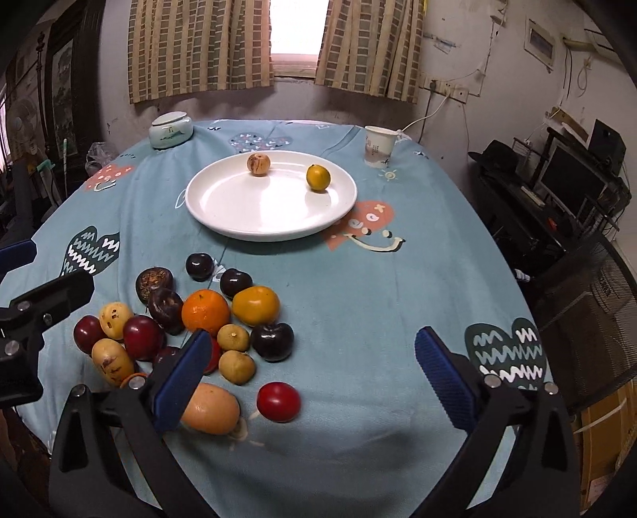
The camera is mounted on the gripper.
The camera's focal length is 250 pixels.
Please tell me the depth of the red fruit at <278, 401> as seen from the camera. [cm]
14.9 centimetres.
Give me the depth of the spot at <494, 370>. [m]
0.183 metres.
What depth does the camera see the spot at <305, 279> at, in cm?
26.1 centimetres.
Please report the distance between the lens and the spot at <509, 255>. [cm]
84.2 centimetres.
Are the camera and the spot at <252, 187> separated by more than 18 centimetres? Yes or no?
Yes.
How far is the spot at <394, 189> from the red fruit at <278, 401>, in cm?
38.9 centimetres.
